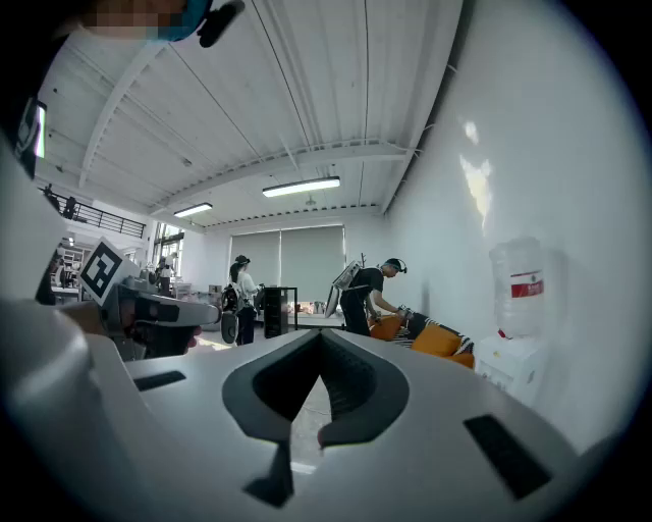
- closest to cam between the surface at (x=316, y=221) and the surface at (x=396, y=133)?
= surface at (x=396, y=133)
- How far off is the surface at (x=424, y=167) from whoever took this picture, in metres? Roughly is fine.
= 1.6
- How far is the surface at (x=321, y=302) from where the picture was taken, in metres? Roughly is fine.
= 3.6
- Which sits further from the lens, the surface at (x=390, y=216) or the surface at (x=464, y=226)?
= surface at (x=390, y=216)
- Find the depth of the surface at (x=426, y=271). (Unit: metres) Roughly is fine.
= 1.8
